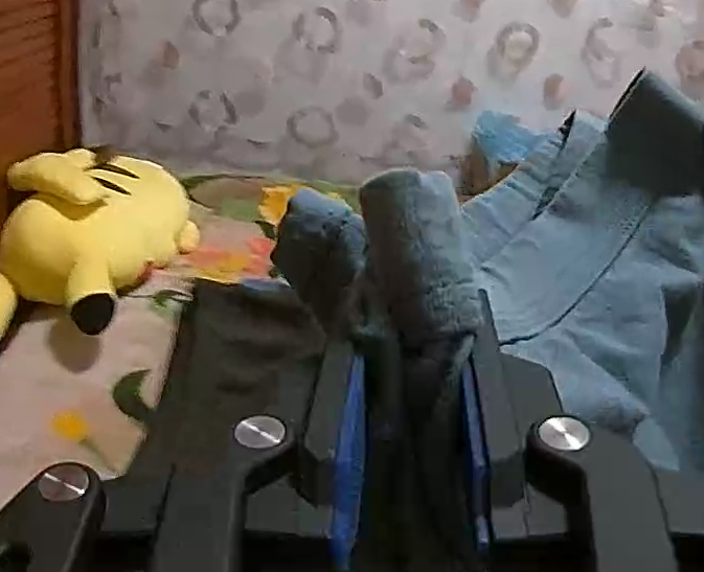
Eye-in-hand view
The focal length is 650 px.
Distance from the spot at x=118, y=338 to the spot at x=635, y=494? Give it in cm.
=> 80.8 cm
Could you estimate how far the spot at x=366, y=13 is from the camera? Give it in cm.
=> 189.1 cm
Now find how far the spot at x=366, y=13 is from the spot at x=156, y=523. Give it in cm.
=> 201.8 cm
Depth estimate for the spot at x=156, y=523, please. Give it in cm.
=> 7.4 cm
Depth reading at the spot at x=256, y=149? Give it in cm.
=> 210.6 cm
For this image, determine the depth of the spot at x=550, y=9. Give it in cm.
=> 187.8 cm
How do the spot at x=128, y=181 and the spot at x=635, y=494 compare, which is closer to the camera?
=> The spot at x=635, y=494
